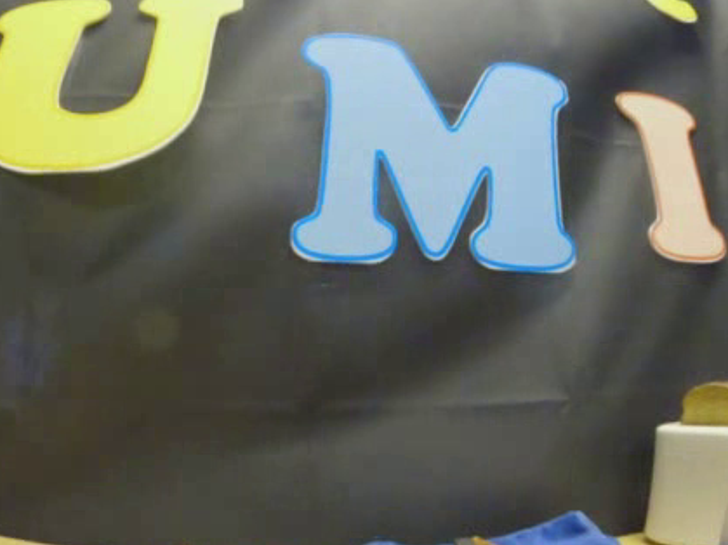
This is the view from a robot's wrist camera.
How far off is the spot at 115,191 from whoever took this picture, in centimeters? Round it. The depth of the spot at 115,191 is 57 centimeters.
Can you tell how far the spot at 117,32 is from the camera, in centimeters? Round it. The spot at 117,32 is at a depth of 62 centimeters.
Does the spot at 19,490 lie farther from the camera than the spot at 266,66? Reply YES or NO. NO
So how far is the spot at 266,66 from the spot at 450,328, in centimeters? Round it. In the real scene, the spot at 266,66 and the spot at 450,328 are separated by 42 centimeters, point to point.
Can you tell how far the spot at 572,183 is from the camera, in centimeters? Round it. By my estimate, the spot at 572,183 is 70 centimeters from the camera.
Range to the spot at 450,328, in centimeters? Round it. Looking through the camera, the spot at 450,328 is about 62 centimeters away.
